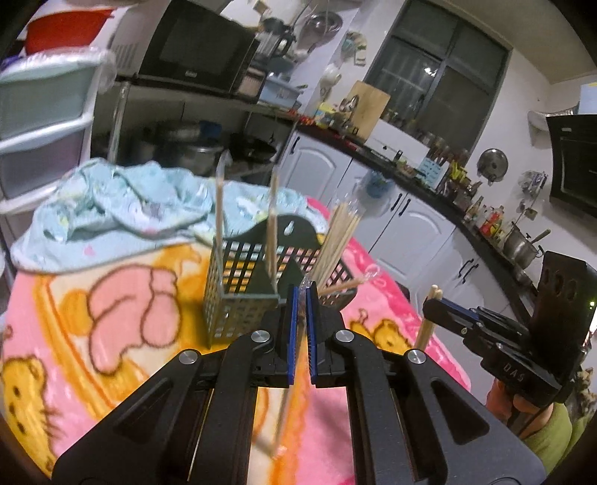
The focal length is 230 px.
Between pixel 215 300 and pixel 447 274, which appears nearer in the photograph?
pixel 215 300

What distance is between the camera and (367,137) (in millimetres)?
1754

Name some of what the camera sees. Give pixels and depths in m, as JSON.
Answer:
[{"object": "crumpled light blue cloth", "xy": [123, 202], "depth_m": 0.324}, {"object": "dark green perforated caddy", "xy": [239, 299], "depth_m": 0.212}]

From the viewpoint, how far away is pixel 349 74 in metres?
1.602

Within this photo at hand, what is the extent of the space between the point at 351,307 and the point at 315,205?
43.4cm

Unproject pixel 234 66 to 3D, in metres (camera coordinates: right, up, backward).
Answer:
(-0.227, 0.613, -0.635)

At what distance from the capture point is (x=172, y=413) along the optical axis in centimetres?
4.0

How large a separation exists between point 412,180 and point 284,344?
1700 mm

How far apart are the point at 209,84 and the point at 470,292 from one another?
1.364 metres

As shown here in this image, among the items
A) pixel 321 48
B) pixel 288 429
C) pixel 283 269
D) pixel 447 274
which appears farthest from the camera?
pixel 321 48

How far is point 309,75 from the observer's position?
1.465 m

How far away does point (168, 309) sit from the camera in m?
0.264

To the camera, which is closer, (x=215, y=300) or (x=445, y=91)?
(x=215, y=300)

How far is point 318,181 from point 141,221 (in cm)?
129.2

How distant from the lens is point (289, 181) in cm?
158.0

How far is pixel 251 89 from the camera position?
0.839 m

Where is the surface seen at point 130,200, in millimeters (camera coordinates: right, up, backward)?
(-314, 70, -342)

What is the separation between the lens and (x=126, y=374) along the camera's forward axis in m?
0.167
